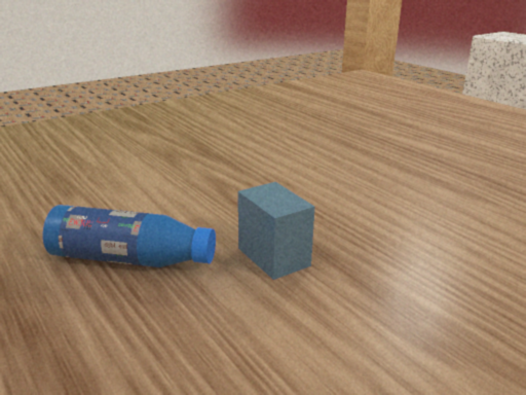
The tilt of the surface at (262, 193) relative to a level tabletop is 0 degrees.
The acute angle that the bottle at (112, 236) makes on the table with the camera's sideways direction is 10 degrees.
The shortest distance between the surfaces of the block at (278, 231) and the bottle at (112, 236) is 26 mm.
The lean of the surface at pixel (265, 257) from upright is 0 degrees.
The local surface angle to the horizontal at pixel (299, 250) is 90 degrees.
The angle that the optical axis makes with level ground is 26 degrees.
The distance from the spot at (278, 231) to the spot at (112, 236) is 140 mm.
